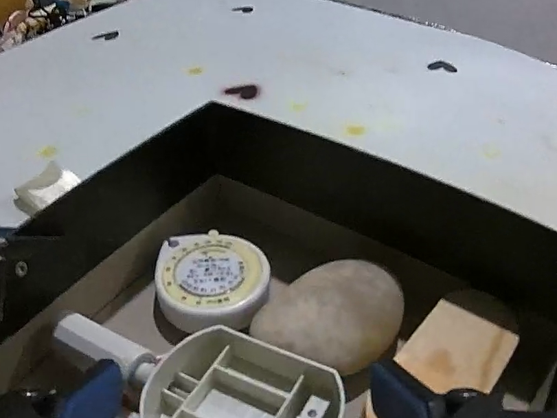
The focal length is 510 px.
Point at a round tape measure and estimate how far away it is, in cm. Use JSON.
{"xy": [211, 278], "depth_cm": 22.4}
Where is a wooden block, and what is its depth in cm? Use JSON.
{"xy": [456, 344], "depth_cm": 18.5}
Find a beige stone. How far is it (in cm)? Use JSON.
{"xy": [329, 310], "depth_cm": 19.5}
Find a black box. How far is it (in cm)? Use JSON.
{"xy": [377, 183], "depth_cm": 21.1}
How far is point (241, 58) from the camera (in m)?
0.452
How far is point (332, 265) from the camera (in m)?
0.215
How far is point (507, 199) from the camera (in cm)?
29.4
